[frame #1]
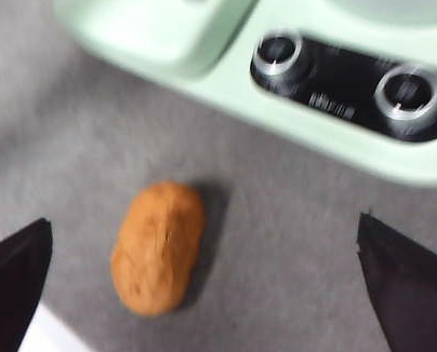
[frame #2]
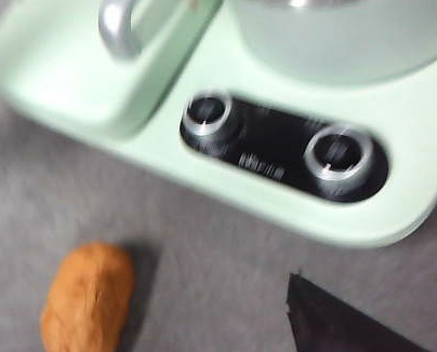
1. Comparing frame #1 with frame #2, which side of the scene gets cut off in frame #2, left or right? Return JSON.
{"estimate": "left"}
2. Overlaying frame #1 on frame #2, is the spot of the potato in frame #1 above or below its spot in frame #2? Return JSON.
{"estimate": "above"}
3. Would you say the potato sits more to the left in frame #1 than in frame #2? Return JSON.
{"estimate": "no"}
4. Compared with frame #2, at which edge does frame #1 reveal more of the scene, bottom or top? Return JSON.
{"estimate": "bottom"}
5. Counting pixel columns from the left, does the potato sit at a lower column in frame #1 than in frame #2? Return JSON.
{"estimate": "no"}
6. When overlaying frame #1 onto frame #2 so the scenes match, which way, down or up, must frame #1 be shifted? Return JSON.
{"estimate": "down"}
